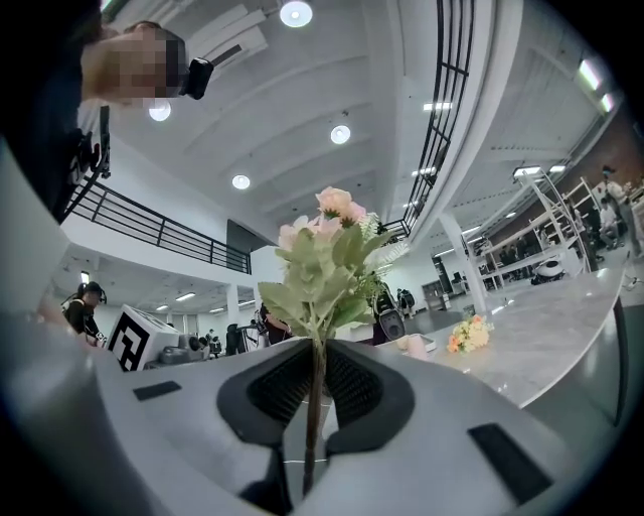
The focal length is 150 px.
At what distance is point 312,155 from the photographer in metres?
4.849

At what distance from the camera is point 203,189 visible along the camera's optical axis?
4094mm

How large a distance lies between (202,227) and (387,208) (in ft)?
25.777

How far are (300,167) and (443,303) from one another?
25.269 ft

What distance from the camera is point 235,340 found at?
269.3 cm

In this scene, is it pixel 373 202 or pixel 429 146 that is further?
pixel 373 202

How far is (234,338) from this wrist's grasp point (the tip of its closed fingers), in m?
3.449

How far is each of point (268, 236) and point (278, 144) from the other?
4.002m

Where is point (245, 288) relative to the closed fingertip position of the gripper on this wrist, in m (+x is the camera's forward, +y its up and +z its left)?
(4.678, -0.786, 2.595)

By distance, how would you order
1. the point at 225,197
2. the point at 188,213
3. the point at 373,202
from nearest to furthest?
the point at 188,213 → the point at 225,197 → the point at 373,202

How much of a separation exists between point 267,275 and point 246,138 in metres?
4.444

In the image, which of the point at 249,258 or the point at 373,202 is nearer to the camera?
the point at 249,258

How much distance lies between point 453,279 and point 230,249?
954.4cm

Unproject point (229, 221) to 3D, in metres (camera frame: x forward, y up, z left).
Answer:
(5.411, 1.697, 3.673)

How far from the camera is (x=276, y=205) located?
21.535ft

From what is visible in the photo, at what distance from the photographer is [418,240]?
4.616 m

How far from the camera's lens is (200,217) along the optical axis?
3.884 meters

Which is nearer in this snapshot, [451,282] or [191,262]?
[191,262]

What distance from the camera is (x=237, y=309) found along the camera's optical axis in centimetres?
399.4

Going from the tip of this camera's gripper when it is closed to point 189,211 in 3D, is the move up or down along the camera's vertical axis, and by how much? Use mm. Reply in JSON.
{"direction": "up", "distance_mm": 1609}

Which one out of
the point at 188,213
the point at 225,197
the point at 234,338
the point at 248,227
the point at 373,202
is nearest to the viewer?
the point at 234,338

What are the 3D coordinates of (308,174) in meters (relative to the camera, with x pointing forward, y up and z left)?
(5.567, 3.556, 0.551)

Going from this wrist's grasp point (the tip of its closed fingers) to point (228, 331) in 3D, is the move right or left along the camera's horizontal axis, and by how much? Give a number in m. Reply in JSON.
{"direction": "left", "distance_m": 1.811}

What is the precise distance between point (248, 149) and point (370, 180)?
519.3 cm

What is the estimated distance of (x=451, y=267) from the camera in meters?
6.105

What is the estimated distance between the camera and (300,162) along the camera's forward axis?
5016mm

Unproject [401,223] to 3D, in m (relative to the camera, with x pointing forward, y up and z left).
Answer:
(5.730, 1.668, -3.277)
